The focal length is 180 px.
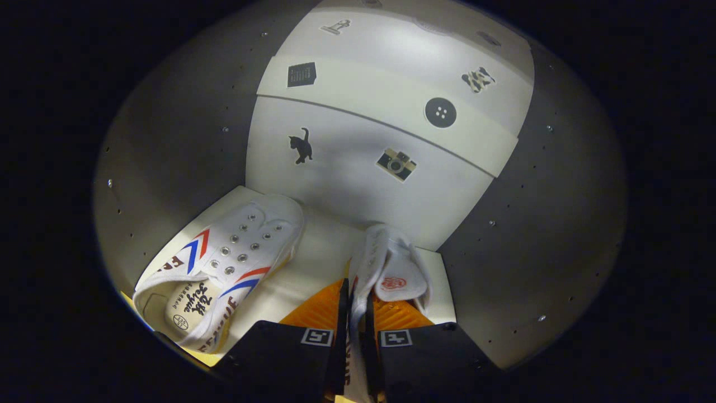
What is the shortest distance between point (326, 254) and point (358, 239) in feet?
0.18

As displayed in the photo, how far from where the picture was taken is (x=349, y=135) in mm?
191

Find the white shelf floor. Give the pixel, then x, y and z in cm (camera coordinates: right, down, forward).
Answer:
(314, 262), at (-5.1, 6.5, 18.1)

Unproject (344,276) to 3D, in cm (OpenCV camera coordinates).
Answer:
(-1.9, 8.1, 17.9)

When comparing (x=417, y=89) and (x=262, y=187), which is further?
(x=262, y=187)

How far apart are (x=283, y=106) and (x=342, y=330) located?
0.25 meters

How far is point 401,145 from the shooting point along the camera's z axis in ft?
0.63

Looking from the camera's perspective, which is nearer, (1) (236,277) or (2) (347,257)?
(1) (236,277)

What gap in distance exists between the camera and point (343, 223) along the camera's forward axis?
25.7cm

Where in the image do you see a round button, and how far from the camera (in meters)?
(440,112), 0.164 meters

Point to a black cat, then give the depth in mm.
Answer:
[301,146], 205 mm

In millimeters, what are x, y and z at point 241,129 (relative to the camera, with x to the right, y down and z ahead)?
(-158, -119, 178)

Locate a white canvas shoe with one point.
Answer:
(386, 268)

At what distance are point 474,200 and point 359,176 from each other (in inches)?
6.27

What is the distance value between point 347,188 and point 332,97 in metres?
0.13

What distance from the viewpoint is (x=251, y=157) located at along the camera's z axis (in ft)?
0.72

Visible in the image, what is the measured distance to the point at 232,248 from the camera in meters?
0.12

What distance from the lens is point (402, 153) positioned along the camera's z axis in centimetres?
19.6

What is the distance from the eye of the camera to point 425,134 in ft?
0.59

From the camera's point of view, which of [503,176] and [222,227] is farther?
[503,176]

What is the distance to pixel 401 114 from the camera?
17.2 cm
